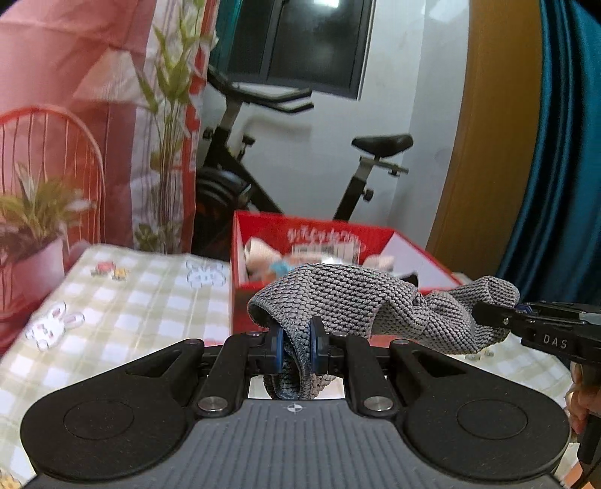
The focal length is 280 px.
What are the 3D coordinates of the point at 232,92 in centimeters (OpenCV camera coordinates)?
(-21.1, -53.0, 80.3)

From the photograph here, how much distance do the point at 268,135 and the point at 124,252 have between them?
38.92 inches

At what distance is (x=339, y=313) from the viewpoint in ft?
0.490

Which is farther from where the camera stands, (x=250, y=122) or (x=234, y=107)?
(x=250, y=122)

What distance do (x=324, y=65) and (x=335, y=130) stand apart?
1.323ft

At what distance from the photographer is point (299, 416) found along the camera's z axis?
5.6cm

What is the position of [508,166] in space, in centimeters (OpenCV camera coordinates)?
(67.9, -27.9, 67.6)

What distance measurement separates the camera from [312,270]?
159 millimetres

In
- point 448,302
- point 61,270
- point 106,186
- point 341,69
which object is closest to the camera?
point 448,302

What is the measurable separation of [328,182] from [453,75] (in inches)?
31.18

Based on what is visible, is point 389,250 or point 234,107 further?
point 234,107

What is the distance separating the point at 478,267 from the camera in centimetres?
82.3

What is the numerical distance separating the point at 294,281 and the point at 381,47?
1.443 metres

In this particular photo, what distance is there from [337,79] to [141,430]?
62.02 inches

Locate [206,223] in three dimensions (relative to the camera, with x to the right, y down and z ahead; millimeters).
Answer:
(-385, -125, 1158)

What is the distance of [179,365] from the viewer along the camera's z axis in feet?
0.245

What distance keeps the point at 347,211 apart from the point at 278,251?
2.272 ft

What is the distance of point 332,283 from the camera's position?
0.508ft

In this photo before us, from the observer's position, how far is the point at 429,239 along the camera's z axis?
2.849 ft

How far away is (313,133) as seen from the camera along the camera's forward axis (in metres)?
1.273

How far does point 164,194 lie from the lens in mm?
803

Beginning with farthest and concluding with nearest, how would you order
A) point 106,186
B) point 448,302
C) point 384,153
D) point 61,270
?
point 384,153 > point 106,186 > point 61,270 > point 448,302
